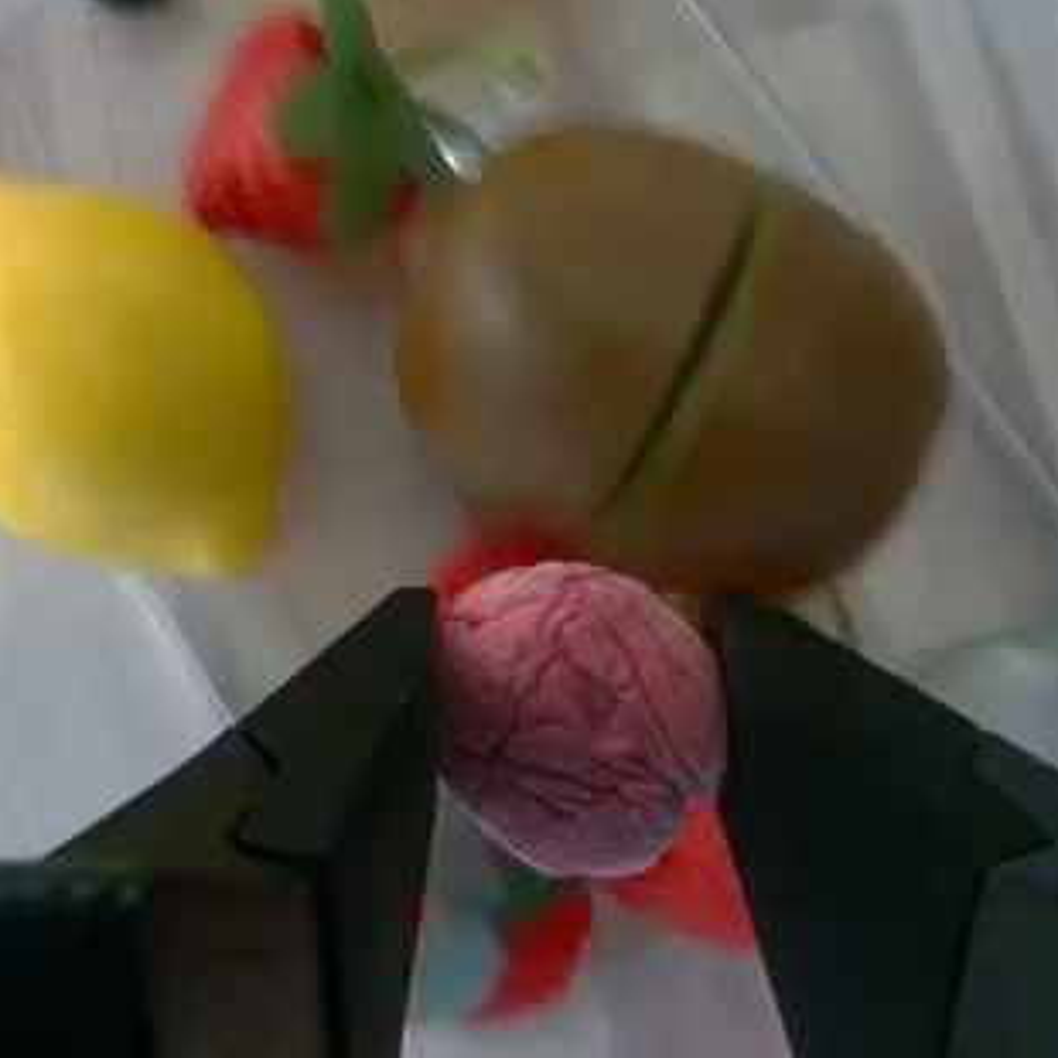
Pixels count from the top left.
Input: From the camera's view, can you rule out the lemon at (90, 346) being to the left of the strawberry at (312, 158)?
Output: no
Input: In a mirror-image copy of the picture, is the strawberry at (312, 158) farther right than the lemon at (90, 346)?
Output: no
